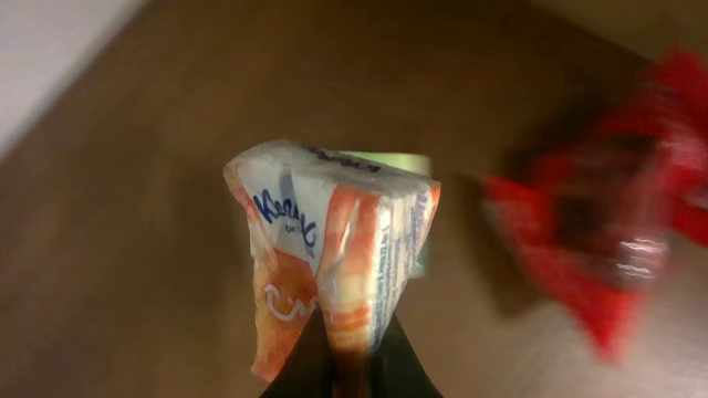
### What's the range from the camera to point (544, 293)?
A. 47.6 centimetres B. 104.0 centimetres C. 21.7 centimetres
C.

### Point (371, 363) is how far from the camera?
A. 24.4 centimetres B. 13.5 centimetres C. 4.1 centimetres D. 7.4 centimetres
D.

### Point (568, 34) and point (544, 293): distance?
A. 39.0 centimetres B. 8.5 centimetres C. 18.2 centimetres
C.

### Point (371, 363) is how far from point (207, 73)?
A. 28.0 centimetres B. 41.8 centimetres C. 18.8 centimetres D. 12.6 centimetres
A.

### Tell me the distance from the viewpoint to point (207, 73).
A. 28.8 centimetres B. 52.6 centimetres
A.

